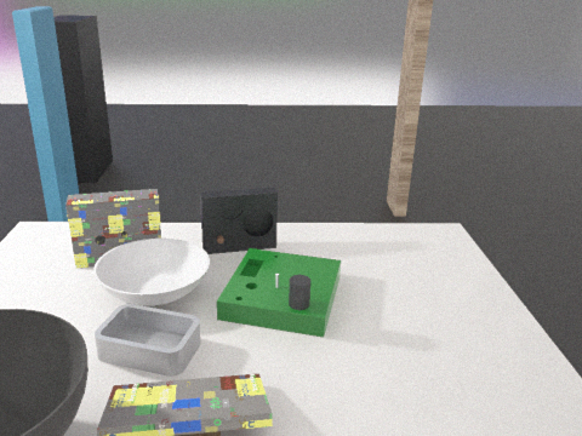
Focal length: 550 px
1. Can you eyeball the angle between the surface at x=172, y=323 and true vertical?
0 deg
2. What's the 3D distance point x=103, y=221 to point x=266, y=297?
269 millimetres
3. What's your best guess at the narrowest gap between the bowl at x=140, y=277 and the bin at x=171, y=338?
9 millimetres
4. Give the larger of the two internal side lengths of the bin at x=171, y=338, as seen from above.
93 millimetres
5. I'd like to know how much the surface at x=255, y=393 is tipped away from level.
20 deg
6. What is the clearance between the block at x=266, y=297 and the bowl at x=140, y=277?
32 millimetres
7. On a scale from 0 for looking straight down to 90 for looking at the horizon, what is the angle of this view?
65 deg
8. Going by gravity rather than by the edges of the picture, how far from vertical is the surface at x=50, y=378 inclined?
39 deg
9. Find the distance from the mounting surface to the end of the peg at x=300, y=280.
35 millimetres
